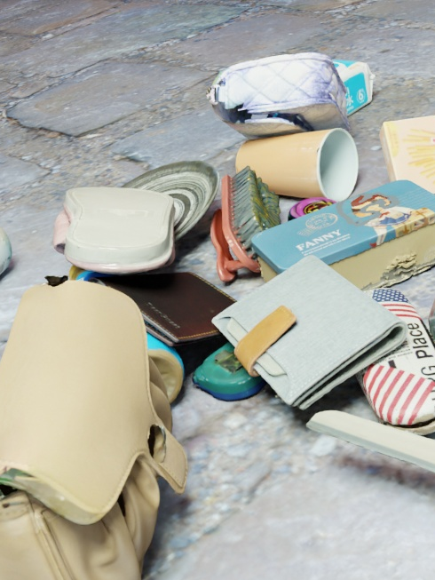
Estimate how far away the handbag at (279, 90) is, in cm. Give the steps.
Opposite edges: (209, 102), (345, 87)
True size ≈ 15.7 cm
Size in the image = √((345 - 209)² + (102 - 87)²) = 137 px
Focal length ≈ 810 px
Distance = focal length · true size / size in the image = 810 · 15.7 / 137 = 92.8 cm
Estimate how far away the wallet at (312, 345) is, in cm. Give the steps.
Opposite edges: (252, 370), (367, 294)
True size ≈ 10.2 cm
Size in the image = √((367 - 252)² + (370 - 294)²) = 138 px
Distance = focal length · true size / size in the image = 810 · 10.2 / 138 = 59.9 cm
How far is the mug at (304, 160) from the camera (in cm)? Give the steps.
Opposite edges: (235, 165), (358, 165)
True size ≈ 13.6 cm
Size in the image = 358 - 235 = 123 px
Distance = focal length · true size / size in the image = 810 · 13.6 / 123 = 89.6 cm
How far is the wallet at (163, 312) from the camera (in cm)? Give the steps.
Opposite edges: (89, 280), (235, 301)
True size ≈ 12.1 cm
Size in the image = √((235 - 89)² + (301 - 280)²) = 148 px
Distance = focal length · true size / size in the image = 810 · 12.1 / 148 = 66.2 cm
